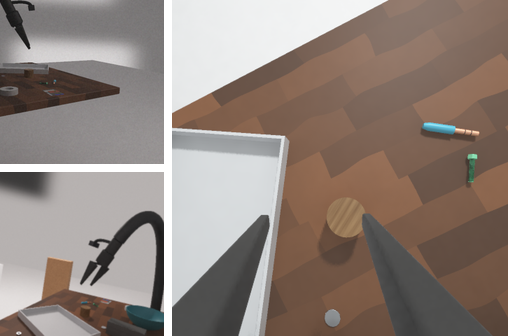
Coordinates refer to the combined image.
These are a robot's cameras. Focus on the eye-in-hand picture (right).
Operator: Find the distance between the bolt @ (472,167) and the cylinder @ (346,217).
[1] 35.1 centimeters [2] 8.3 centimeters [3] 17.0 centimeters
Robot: [3]
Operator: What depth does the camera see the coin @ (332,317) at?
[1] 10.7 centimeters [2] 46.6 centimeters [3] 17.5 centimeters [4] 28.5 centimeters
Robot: [4]
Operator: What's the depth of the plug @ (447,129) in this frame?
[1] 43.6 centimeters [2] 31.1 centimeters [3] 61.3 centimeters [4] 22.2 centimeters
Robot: [2]
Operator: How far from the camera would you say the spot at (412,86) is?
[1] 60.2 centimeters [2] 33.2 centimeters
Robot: [2]
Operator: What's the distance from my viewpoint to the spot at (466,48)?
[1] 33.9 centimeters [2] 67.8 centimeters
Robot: [1]
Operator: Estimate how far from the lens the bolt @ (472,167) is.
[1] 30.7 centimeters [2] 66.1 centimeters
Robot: [1]
